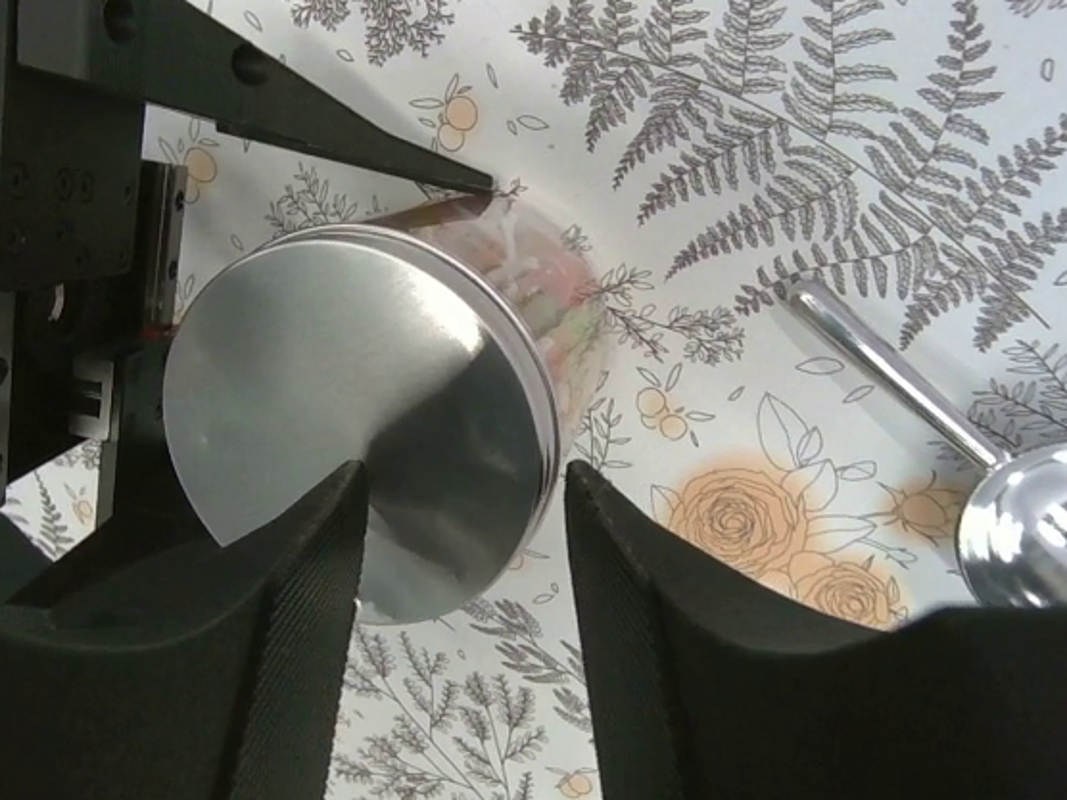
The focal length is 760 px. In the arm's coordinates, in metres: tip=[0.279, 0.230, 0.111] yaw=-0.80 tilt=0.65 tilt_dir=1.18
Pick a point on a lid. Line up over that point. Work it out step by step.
Lid: at (336, 426)
Where the gripper would land: (463, 475)
Offset right in the picture ~ -0.026 m
Offset up in the picture ~ 0.008 m
Picture right, in the arm's axes = (cos(yaw), sin(yaw)) = (cos(-0.80), sin(-0.80)) = (0.697, -0.717)
Picture up, in the arm's axes = (-sin(yaw), cos(yaw)) = (0.717, 0.697)
Move = offset right * picture right + offset up * picture up = -0.026 * (0.697, -0.717) + 0.008 * (0.717, 0.697) = (-0.012, 0.024) m
New position = tip + move = (0.279, 0.230) + (-0.012, 0.024) = (0.267, 0.254) m
Distance to move = sqrt((-0.012)**2 + 0.024**2) = 0.027 m
Already lined up (within 0.02 m)? 0.027 >= 0.02, so no
